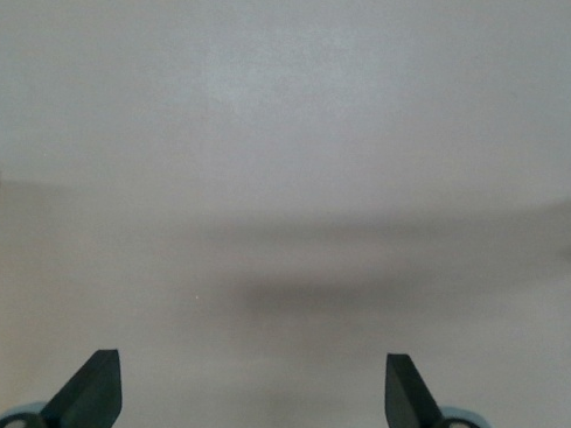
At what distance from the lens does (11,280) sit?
588 mm

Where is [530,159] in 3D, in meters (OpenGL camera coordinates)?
(0.296, 0.066, -0.539)

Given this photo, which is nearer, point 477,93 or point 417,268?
point 477,93

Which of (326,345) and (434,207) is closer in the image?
(434,207)

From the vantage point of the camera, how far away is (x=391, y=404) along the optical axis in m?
0.143

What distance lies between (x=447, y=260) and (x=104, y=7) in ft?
1.695

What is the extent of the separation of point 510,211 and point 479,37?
21.2 cm

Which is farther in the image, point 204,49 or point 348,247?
point 348,247

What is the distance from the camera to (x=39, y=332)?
60.0 centimetres

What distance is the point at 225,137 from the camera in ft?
1.790

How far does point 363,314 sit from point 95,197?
1.212 feet

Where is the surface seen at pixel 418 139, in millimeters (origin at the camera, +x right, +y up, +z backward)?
(160, 90, -539)

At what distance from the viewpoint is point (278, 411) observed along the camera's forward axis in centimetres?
60.8

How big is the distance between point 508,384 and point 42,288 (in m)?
0.619

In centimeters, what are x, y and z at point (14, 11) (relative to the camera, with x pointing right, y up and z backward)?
(-32.4, 24.3, -52.7)

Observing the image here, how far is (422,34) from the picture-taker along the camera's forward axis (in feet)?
1.696

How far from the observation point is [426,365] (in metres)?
0.590

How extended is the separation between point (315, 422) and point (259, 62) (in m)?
0.471

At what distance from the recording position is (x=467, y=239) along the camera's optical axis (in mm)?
558

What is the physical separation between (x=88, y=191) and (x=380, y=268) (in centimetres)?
37.8

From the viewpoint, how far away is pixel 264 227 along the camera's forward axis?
56.4cm
